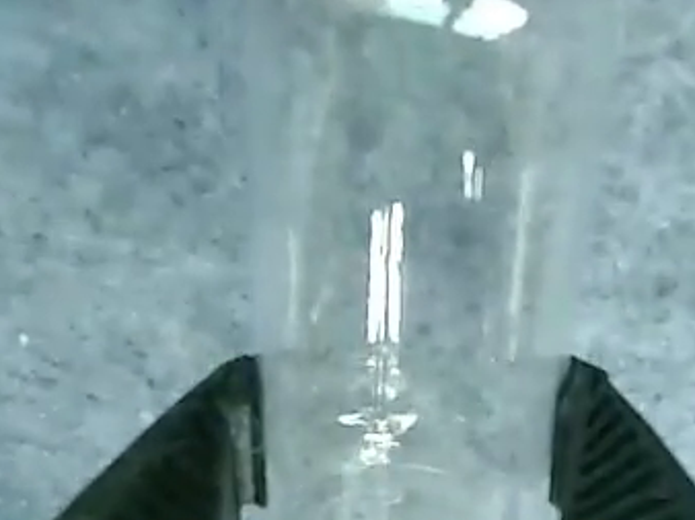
Query: Find the distance between the bottle @ (412, 122) and the camera. Report lengths in inches.
Result: About 4.7 inches
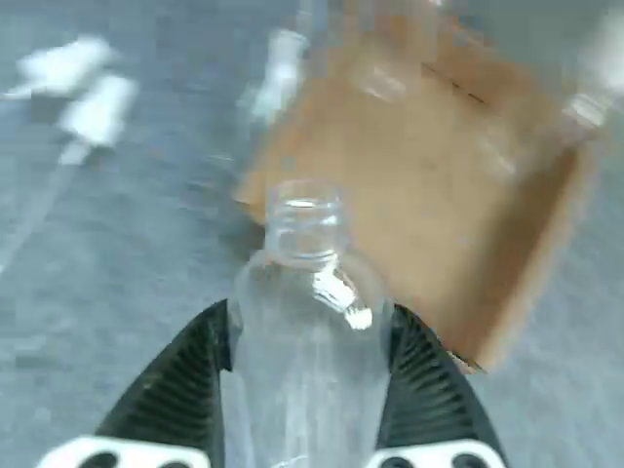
Query: Find the distance between the cardboard box @ (439, 214) and the camera. Report lengths in inches.
Result: About 10.8 inches
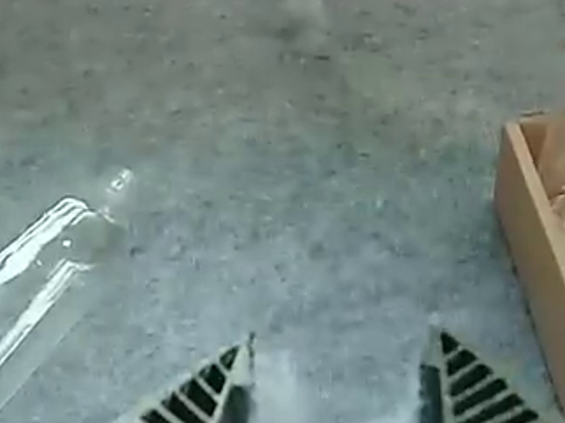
Query: Find the distance between the uncapped bottle @ (11, 320) and the camera. Report lengths in inches.
Result: About 11.4 inches
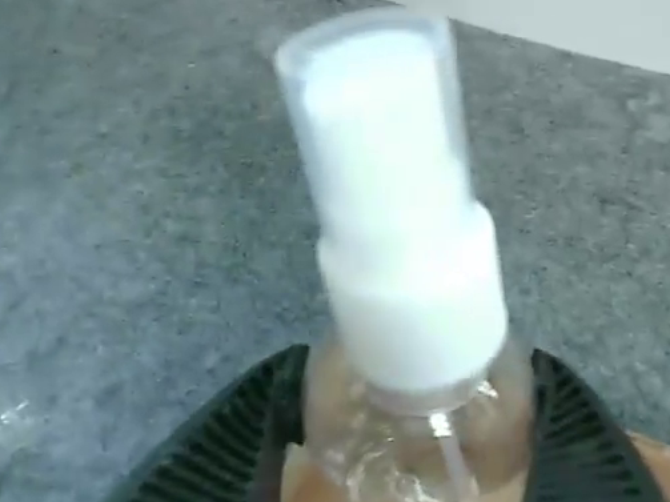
Query: Find the distance between the surface at (143, 442) and the camera. Report lengths in inches.
Result: About 7.4 inches
